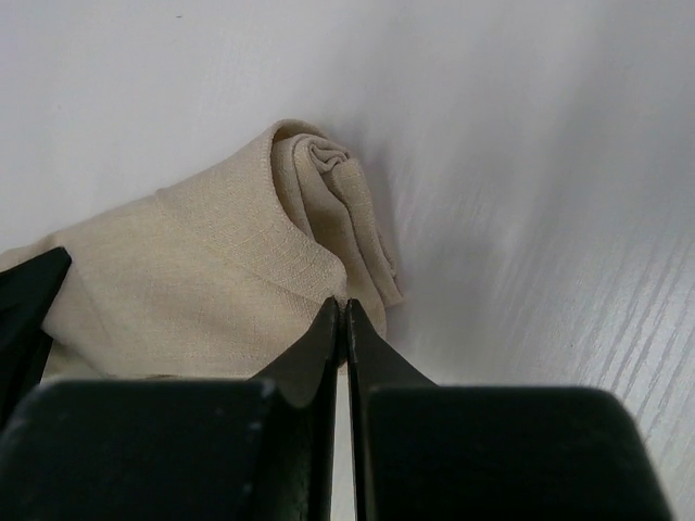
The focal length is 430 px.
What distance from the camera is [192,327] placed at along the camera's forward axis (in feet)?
0.655

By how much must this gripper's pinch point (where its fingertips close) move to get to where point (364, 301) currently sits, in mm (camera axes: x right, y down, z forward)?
(6, -2, 24)

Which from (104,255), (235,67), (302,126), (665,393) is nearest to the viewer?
(665,393)

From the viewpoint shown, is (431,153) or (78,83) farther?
(78,83)

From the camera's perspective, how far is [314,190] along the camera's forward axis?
0.168 meters

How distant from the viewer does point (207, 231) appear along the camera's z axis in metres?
0.189

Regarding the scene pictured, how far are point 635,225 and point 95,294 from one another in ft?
0.817

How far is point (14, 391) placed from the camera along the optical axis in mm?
205

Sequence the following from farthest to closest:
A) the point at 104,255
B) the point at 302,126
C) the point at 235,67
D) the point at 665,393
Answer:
the point at 104,255
the point at 235,67
the point at 302,126
the point at 665,393

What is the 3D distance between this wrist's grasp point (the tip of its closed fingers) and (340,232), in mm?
38

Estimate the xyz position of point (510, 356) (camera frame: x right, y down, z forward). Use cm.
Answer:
(5.9, 3.7, 16.4)

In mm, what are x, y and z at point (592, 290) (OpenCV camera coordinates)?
(83, 11, 152)

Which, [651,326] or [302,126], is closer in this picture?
[651,326]

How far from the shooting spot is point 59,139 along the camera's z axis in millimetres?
249

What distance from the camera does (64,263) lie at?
0.234 meters

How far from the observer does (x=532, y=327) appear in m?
0.160

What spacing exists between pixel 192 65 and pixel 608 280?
0.673 feet

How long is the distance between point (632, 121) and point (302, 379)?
0.136m

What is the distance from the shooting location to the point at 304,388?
0.255ft

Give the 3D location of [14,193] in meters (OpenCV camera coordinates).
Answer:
(-0.217, -0.042, 0.268)

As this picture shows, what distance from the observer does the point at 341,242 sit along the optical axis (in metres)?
0.174

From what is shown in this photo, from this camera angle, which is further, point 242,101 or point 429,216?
point 242,101

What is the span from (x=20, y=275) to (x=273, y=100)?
6.57 inches

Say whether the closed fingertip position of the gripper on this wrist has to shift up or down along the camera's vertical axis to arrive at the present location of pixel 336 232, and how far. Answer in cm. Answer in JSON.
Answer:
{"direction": "up", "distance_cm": 2.9}

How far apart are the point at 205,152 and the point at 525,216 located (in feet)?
0.493

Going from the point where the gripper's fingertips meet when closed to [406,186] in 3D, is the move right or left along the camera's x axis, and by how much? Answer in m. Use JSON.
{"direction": "right", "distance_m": 0.023}

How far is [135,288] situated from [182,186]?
5.9 cm
